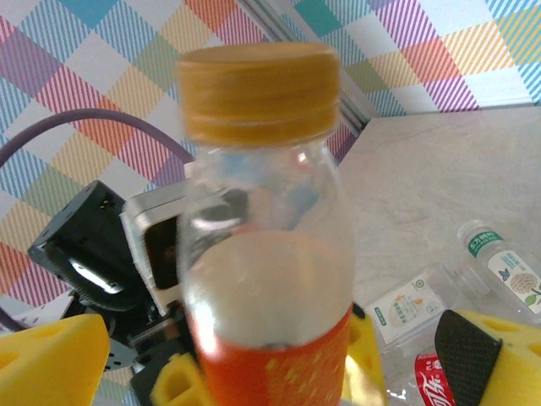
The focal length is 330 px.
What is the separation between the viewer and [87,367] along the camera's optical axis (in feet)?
0.276

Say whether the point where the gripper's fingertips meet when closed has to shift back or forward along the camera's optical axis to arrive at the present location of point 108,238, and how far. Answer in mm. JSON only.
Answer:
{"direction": "forward", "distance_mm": 113}

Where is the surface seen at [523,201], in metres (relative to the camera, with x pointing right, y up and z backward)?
(0.356, 0.003, -0.455)

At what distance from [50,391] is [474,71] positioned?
684 mm

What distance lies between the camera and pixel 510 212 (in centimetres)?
46.0

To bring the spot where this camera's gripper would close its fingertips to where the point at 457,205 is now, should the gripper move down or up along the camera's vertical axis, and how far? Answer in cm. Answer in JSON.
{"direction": "up", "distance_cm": 3.2}

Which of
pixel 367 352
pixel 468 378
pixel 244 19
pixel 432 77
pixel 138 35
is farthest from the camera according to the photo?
pixel 244 19

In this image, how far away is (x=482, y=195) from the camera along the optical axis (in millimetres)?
506

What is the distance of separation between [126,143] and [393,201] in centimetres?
55.5

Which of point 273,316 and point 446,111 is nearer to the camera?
point 273,316

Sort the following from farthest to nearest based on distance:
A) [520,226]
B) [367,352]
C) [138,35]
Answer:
[138,35], [520,226], [367,352]

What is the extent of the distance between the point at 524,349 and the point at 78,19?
0.788 meters

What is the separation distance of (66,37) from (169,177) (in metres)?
0.324

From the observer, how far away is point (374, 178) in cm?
72.0

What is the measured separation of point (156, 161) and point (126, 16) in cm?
29.1

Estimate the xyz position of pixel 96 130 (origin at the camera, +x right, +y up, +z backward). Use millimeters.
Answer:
(-343, 149, -668)

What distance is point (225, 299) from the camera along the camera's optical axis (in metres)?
0.085

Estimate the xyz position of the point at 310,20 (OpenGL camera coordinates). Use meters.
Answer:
(0.095, 0.394, -0.709)

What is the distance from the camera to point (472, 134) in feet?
1.944

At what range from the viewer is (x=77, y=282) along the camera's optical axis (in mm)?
203

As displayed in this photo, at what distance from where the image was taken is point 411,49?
605 mm

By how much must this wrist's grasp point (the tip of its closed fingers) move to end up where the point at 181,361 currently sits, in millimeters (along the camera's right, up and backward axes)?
(-37, -30, -44)

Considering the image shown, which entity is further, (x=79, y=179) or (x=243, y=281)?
(x=79, y=179)

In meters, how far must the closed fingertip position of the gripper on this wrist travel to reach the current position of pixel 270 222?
0.033

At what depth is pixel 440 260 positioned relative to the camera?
49.3 cm

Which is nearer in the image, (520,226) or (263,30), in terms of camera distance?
(520,226)

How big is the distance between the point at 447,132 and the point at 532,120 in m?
0.140
